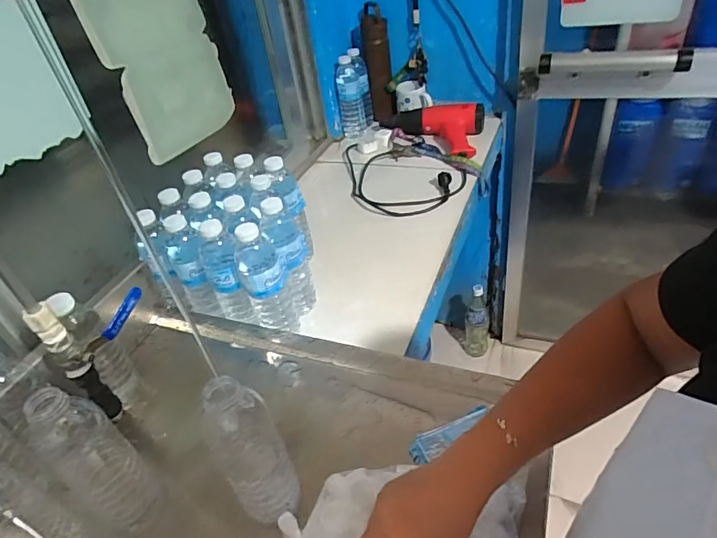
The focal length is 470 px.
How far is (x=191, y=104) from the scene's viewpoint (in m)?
0.830

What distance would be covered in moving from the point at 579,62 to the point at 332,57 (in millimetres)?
566

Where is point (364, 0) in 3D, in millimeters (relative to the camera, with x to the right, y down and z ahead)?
(16, -671, 1186)

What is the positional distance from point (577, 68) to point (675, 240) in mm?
1315

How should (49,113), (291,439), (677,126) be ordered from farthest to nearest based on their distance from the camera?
1. (677,126)
2. (49,113)
3. (291,439)

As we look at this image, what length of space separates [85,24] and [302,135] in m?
0.657

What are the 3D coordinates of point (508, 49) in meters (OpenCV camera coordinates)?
(0.370, -0.540, 1.167)

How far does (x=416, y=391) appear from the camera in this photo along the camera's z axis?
59.6 centimetres

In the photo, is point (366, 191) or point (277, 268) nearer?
point (277, 268)

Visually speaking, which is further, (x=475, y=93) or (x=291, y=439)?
(x=475, y=93)

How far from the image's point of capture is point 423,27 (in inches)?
45.79

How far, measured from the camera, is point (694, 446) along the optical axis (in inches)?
9.33

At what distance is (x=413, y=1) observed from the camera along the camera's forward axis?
1.121m

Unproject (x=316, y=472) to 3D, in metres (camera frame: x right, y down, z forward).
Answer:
(-0.048, 0.228, 0.531)

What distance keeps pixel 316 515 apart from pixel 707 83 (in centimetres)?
115.4

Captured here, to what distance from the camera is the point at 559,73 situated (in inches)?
41.03

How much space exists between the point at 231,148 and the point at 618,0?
94.3cm

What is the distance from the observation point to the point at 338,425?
0.578 metres

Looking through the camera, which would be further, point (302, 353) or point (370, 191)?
point (370, 191)

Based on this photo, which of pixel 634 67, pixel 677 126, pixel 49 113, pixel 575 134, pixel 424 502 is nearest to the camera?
pixel 424 502

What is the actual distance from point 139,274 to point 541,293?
1.611 meters

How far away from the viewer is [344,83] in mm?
1183

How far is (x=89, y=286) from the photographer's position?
700mm
